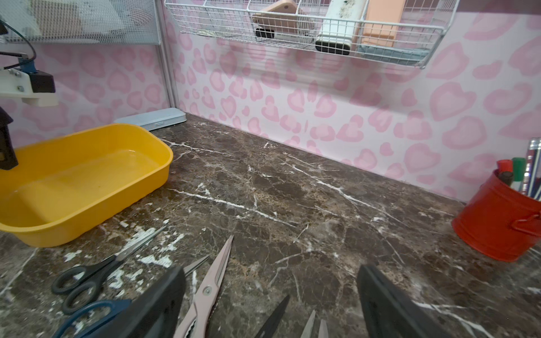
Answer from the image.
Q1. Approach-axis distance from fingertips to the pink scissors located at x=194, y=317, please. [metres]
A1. That'd be 0.065 metres.

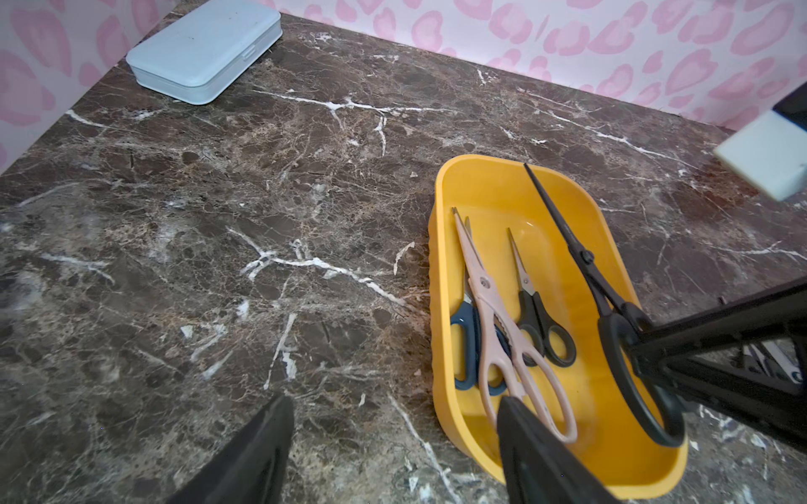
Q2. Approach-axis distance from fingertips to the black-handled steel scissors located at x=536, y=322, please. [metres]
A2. That'd be 0.142 metres.

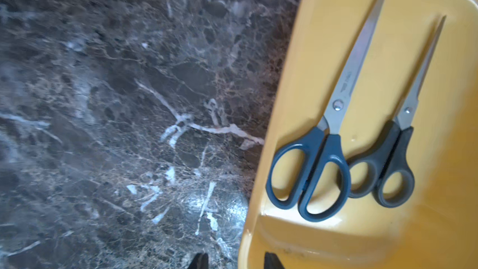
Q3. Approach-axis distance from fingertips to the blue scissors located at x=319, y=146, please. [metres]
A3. That'd be 0.081 metres.

